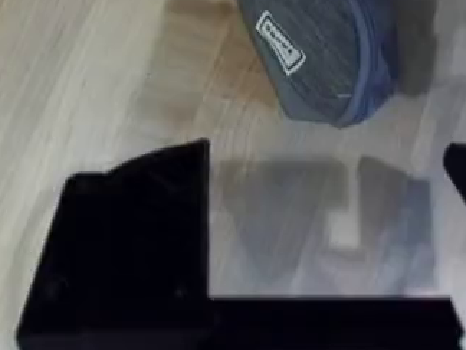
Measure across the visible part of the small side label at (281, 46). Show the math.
Physical size ≈ 3.7 cm
Edges: (259, 20), (298, 67)
Apparent size = √((298 - 259)² + (67 - 20)²) = 61 px
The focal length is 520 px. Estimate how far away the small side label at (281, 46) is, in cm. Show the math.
Depth = focal length × physical size / apparent size = 520 × 3.7 / 61 = 31.5 cm
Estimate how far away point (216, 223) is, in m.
0.321
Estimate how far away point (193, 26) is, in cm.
34.7
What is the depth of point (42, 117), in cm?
33.4
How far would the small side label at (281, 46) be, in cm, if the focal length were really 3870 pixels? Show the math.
Depth = focal length × physical size / apparent size = 3870 × 3.7 / 61 = 234.7 cm
